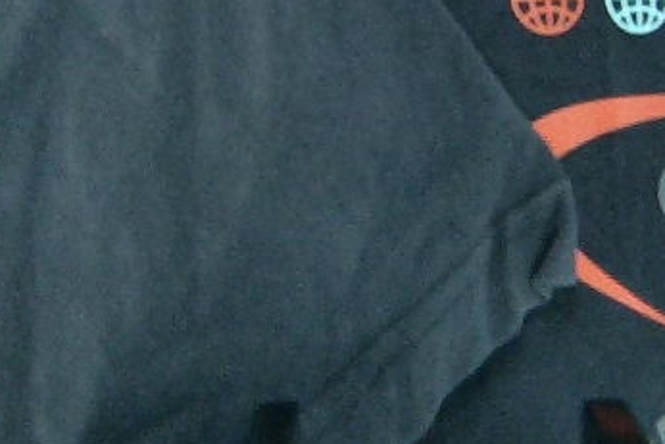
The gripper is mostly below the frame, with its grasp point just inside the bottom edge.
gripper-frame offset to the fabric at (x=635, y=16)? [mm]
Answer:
Right by 56 millimetres, up by 77 millimetres, forward by 85 millimetres.
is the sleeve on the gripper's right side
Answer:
No.
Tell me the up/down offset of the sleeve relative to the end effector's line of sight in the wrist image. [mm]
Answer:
Up by 45 millimetres.
